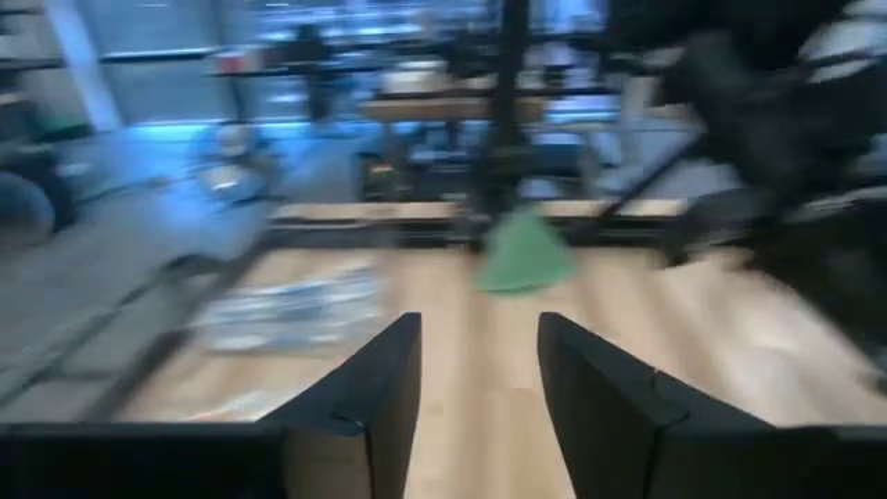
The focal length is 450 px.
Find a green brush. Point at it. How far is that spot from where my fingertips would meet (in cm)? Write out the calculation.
Where the fingertips would meet: at (488, 332), depth ≈ 11.0 cm
Green brush: at (528, 262), depth ≈ 58.4 cm
Ahead = object depth - fingertip depth = 58.4 - 11.0 = 47.4 cm
Right of the fingertips ≈ 9.7 cm
Down from the fingertips ≈ -0.8 cm
Distance = √(ahead² + right² + down²) = √(47.4² + 9.7² + (-0.8)²) = 48.4 cm
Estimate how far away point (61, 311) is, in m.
2.167
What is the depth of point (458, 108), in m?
1.893
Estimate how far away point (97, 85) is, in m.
4.325
